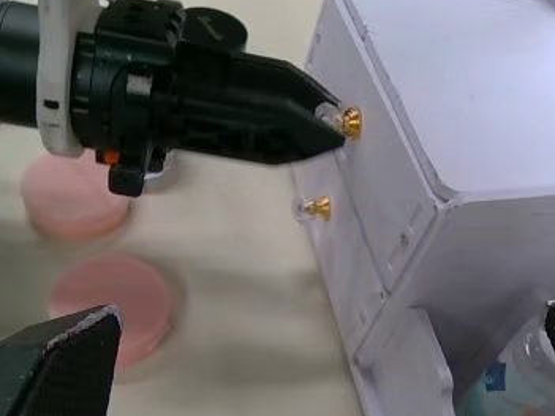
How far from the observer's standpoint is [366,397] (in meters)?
0.268

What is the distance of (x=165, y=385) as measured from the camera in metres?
0.266

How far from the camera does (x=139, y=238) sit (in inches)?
12.65

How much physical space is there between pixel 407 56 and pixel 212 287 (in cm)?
14.1

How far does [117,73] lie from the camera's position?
8.98 inches

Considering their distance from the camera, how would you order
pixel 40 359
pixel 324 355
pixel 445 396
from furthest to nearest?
pixel 324 355, pixel 445 396, pixel 40 359

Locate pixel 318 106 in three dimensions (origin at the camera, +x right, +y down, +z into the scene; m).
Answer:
(0.017, -0.041, 0.264)

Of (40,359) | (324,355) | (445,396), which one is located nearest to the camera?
(40,359)

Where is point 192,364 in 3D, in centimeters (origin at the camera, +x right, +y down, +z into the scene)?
(-3.8, 7.1, 27.6)

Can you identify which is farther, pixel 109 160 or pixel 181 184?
pixel 181 184

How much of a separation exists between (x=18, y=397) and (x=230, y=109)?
18.1 cm

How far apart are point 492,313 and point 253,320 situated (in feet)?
0.365

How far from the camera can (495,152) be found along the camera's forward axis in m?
0.226

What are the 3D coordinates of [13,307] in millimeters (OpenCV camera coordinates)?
(-118, 45, 277)

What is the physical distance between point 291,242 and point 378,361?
0.096m

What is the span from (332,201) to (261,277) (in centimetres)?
5.5

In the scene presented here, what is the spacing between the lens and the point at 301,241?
342 millimetres

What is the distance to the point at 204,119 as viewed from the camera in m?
0.237

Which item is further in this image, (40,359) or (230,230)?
(230,230)

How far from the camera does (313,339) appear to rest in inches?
11.80

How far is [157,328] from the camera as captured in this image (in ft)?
0.902

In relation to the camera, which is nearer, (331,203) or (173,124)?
(173,124)
